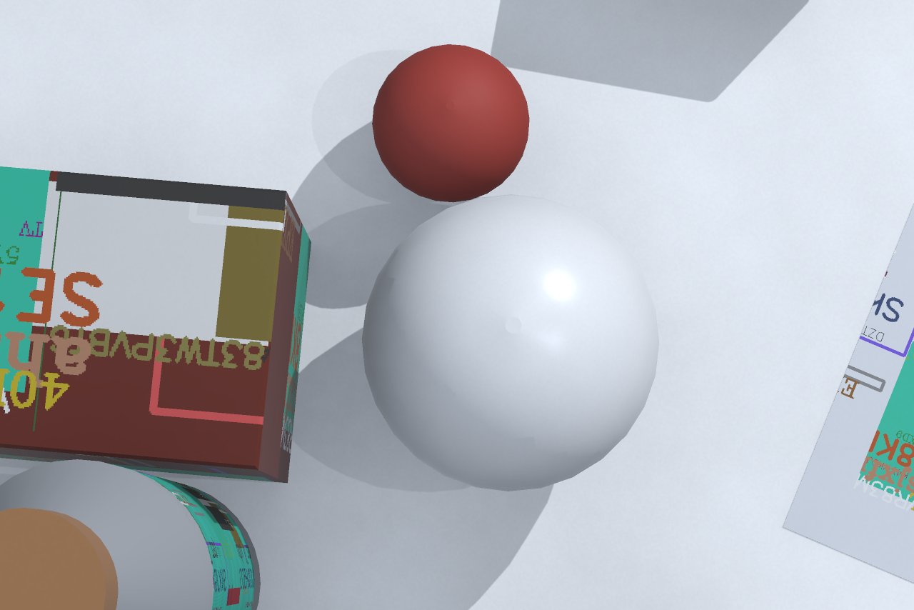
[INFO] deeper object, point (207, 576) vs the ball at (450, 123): The ball at (450, 123).
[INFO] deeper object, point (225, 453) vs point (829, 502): Point (829, 502).
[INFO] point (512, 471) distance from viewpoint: 46 cm.
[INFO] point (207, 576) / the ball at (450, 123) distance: 14 cm.
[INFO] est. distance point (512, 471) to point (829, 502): 10 cm.
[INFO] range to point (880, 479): 51 cm.
